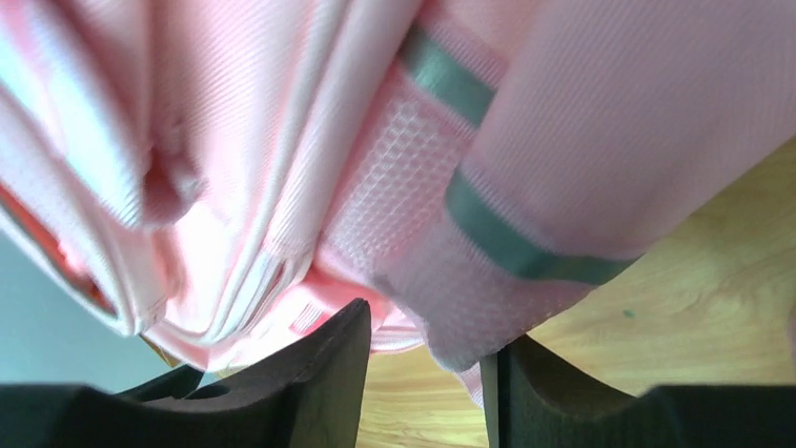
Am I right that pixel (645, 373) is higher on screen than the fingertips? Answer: No.
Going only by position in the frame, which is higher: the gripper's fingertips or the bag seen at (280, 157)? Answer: The bag seen at (280, 157).
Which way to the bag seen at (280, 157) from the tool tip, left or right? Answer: Left.
